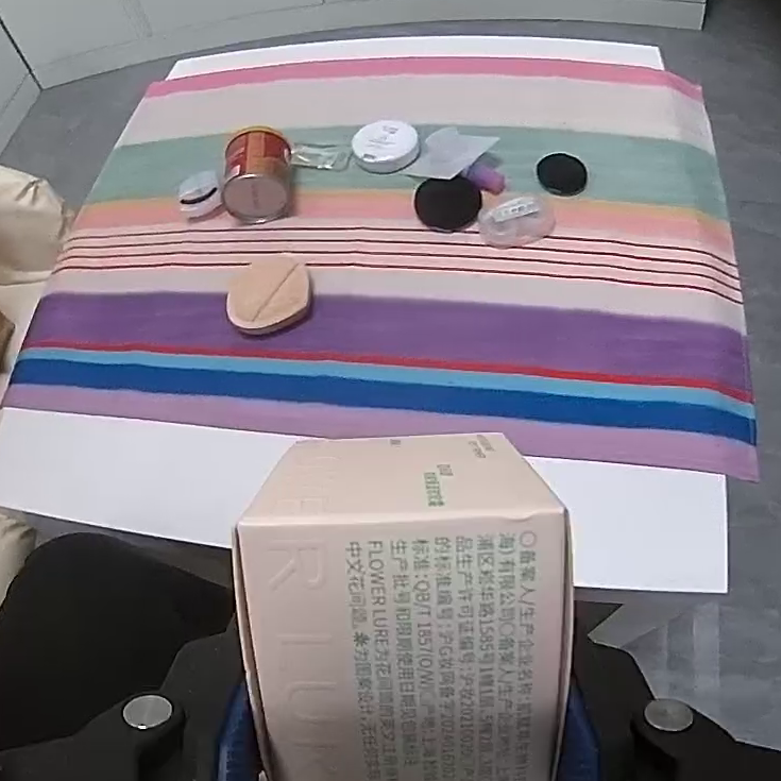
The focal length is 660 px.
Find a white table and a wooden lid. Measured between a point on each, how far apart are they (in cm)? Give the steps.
White table: pixel (157, 480), depth ≈ 44.9 cm
Wooden lid: pixel (270, 295), depth ≈ 48.7 cm
Offset in the image plane ≈ 15.8 cm
Depth offset = 48.7 − 44.9 = 3.8 cm
Distance = √(offset in the image plane² + depth offset²) = √(15.8² + 3.8²) = 16.3 cm
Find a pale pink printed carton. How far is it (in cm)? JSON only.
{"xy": [408, 633], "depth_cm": 8.5}
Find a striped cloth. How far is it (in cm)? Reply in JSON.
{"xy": [397, 346], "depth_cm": 46.4}
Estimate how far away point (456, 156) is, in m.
0.504
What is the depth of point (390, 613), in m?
0.085
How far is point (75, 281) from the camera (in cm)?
54.9
